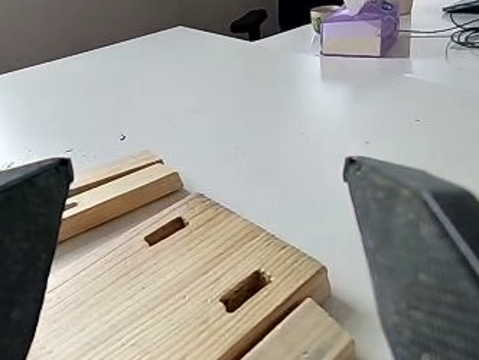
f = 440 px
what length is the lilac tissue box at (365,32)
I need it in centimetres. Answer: 12.2cm
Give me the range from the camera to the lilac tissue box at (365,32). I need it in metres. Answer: 0.677m
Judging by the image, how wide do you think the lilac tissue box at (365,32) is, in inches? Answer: 3.0in
